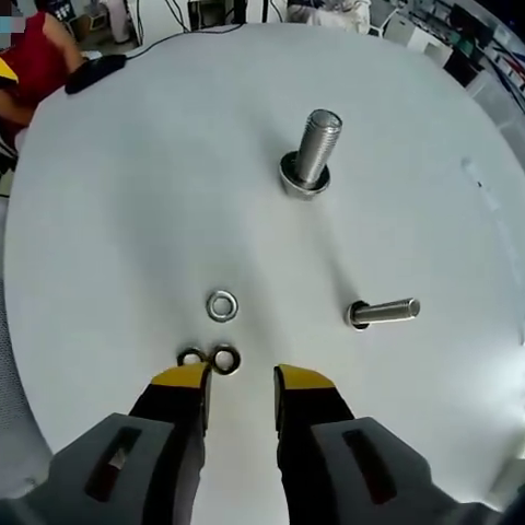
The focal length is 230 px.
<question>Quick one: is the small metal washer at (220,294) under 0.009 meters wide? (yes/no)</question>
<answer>no</answer>
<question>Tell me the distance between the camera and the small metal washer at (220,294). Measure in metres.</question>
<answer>0.144</answer>
